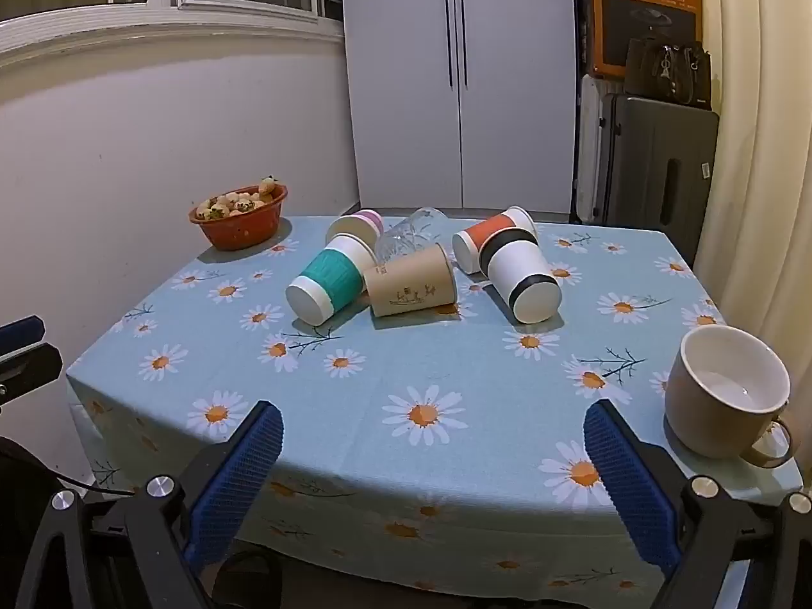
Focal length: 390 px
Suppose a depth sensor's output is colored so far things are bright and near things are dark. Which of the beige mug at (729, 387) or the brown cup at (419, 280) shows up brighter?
the brown cup

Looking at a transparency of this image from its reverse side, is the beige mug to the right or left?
left

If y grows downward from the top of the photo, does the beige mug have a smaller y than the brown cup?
no

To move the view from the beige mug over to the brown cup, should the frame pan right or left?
left

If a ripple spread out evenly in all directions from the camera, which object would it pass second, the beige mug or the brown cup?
the brown cup

